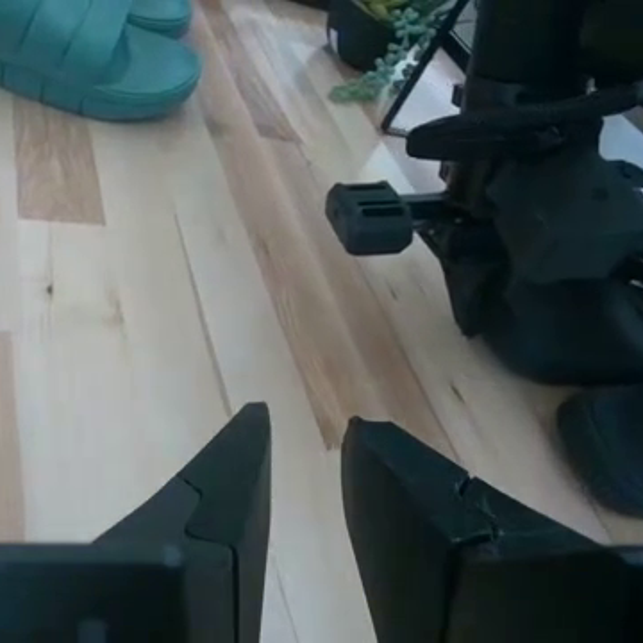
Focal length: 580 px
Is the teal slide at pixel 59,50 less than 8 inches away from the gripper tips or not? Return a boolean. False
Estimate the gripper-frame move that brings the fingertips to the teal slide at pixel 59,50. Left: 5.0 inches; up: 3.5 inches; forward: 11.4 inches
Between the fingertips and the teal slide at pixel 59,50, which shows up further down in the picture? The fingertips
